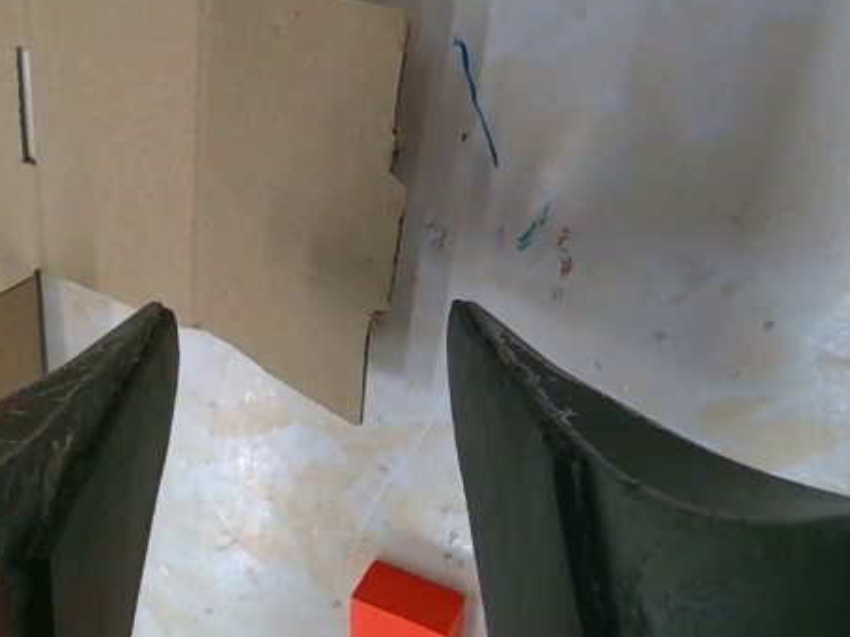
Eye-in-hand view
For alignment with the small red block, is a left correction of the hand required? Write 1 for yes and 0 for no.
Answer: 0
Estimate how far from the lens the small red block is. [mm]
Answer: The depth is 188 millimetres.
